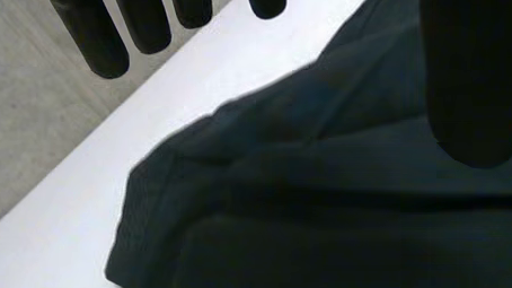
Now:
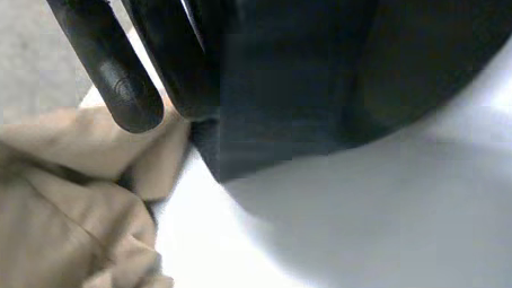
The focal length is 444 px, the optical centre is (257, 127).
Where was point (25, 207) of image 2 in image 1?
out of view
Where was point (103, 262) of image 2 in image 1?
out of view
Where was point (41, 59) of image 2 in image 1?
out of view
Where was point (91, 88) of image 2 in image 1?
out of view
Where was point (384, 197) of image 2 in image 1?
out of view
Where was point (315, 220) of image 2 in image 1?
out of view
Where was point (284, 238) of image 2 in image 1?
out of view
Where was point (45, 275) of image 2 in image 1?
out of view
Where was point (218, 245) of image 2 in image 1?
out of view
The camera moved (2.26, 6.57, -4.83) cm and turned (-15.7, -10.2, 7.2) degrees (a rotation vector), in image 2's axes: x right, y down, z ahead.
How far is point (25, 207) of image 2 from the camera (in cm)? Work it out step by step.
In image 1: out of view, so can't triangulate
Depth by eye: about 21.9 cm
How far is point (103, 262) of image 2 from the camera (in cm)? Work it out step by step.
In image 1: out of view, so can't triangulate
Depth by eye: about 25.0 cm
